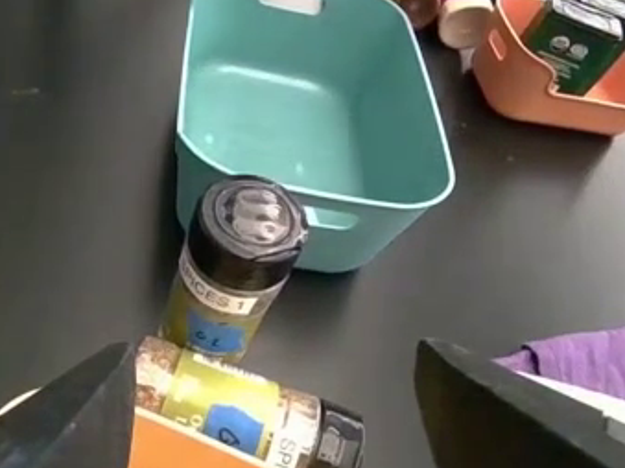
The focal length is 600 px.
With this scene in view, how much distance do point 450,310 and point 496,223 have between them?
0.313ft

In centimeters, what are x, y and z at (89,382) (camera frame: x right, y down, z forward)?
(-3.2, 2.1, 8.2)

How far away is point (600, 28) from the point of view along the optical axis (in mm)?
484

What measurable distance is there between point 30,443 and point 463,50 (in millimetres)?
576

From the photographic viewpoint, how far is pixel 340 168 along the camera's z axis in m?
0.422

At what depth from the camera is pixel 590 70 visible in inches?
19.91

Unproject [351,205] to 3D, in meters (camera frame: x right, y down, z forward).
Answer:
(0.017, -0.013, 0.295)

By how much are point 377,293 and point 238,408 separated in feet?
0.480

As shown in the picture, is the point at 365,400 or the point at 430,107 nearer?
the point at 365,400

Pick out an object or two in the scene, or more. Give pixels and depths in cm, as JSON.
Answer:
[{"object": "upright dark-capped jar", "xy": [235, 271], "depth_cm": 22.5}, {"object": "red tray", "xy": [563, 107], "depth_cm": 51.2}]

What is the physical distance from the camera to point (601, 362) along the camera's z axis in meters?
0.388

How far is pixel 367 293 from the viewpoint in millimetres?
366

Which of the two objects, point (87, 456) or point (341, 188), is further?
point (341, 188)

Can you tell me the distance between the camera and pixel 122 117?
15.35 inches

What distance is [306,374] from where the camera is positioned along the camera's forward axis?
0.317m

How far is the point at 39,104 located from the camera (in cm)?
37.3

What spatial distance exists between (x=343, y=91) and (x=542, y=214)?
17.1 cm

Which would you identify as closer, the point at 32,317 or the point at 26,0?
the point at 32,317
